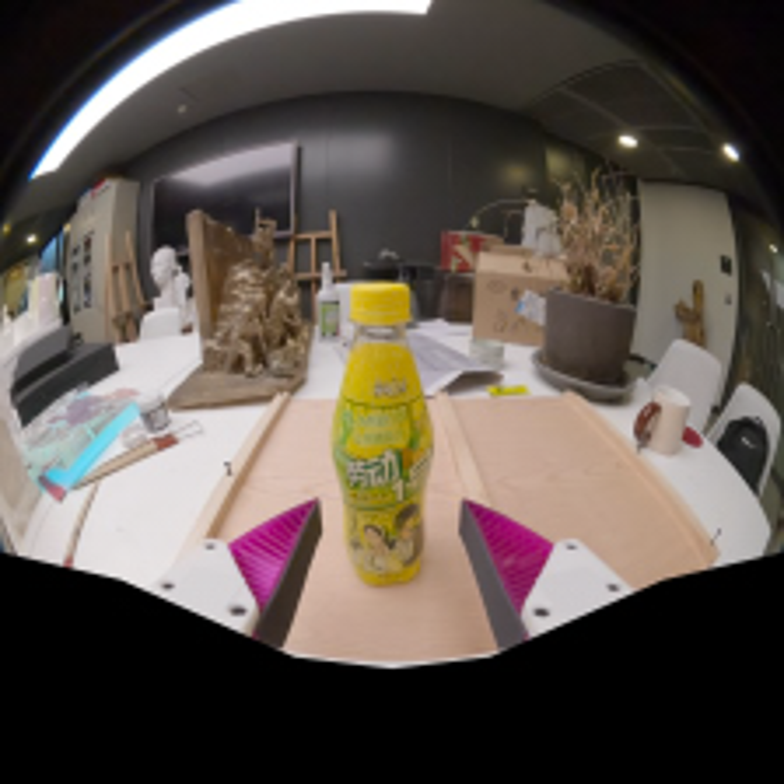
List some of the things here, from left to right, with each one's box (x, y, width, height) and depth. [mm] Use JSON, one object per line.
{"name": "small glass jar", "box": [136, 392, 36, 42], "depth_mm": 402}
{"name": "white chair", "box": [140, 308, 42, 32], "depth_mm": 1439}
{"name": "white bust statue", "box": [150, 245, 39, 81], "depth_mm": 1863}
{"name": "brown wooden sculpture", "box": [168, 210, 144, 200], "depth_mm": 541}
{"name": "wooden tray", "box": [189, 392, 525, 273], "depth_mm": 354}
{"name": "wooden easel", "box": [287, 210, 59, 105], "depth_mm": 2296}
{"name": "clear spray bottle", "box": [315, 262, 25, 78], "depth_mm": 814}
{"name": "yellow bottle", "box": [332, 284, 102, 300], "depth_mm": 158}
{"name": "cardboard box", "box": [472, 245, 95, 101], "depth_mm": 819}

